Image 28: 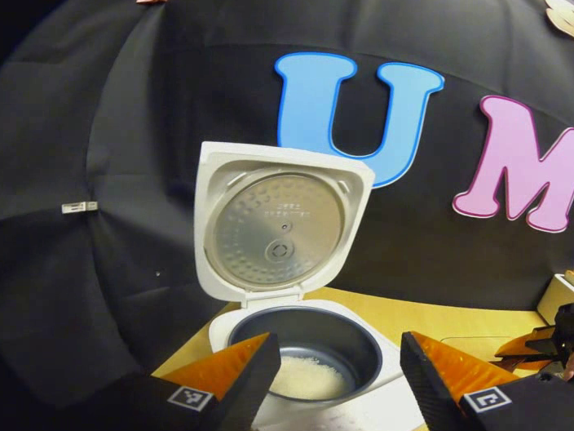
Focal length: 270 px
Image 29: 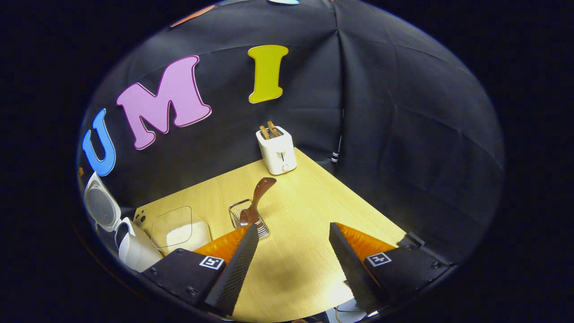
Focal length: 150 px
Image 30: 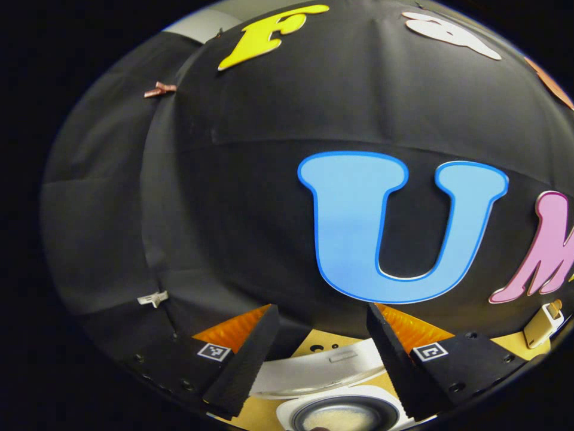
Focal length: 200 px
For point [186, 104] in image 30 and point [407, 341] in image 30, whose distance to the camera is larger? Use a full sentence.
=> Of the pair point [186, 104] in image 30 and point [407, 341] in image 30, the one farther out is point [186, 104] in image 30.
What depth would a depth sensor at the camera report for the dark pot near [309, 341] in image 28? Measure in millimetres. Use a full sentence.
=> The dark pot near [309, 341] in image 28 lies at roughly 400 mm from the camera.
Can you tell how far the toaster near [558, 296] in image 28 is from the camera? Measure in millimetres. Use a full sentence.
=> The distance between the lens and the toaster near [558, 296] in image 28 is 417 mm.
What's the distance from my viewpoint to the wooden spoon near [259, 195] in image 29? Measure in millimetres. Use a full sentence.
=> Seen from the camera, the wooden spoon near [259, 195] in image 29 lies at a depth of 304 mm.
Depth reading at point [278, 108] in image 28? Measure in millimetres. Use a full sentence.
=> The depth at point [278, 108] in image 28 is 508 mm.
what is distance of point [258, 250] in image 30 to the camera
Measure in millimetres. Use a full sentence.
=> The camera sees point [258, 250] in image 30 at a depth of 421 mm.
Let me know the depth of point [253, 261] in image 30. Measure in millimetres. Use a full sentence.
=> The photo places point [253, 261] in image 30 at a depth of 442 mm.
